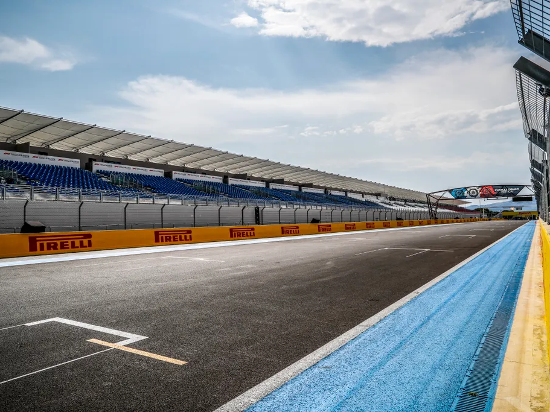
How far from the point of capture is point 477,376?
336 centimetres

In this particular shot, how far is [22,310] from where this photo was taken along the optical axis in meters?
5.80

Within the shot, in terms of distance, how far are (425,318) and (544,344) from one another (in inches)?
55.8

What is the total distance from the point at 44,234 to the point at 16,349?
13.0 metres

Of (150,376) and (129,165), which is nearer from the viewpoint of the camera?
(150,376)

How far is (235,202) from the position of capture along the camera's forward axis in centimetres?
3383

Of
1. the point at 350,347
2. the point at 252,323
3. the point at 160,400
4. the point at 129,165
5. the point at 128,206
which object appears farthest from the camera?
the point at 129,165

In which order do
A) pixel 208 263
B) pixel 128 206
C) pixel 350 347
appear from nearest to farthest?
pixel 350 347 → pixel 208 263 → pixel 128 206

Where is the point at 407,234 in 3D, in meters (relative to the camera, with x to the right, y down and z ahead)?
(10.28, 2.24, 27.71)

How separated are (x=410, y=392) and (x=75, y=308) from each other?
533 cm

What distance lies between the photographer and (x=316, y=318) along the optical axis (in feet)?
17.3

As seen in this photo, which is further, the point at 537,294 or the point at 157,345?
the point at 537,294

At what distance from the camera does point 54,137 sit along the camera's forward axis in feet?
106

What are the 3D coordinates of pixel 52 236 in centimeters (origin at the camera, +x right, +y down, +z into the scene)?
(-959, 130, 1553)

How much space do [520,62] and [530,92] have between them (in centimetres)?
934

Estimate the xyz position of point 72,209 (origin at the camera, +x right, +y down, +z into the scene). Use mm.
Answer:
(-12631, 188, 22398)

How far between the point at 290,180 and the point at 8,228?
47.5m

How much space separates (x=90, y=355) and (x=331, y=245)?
614 inches

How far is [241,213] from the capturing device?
33.2 metres

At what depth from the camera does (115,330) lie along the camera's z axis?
4751 mm

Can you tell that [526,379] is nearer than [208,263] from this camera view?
Yes

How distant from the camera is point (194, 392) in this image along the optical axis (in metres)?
3.02

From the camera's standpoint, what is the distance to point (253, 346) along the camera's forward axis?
13.5ft
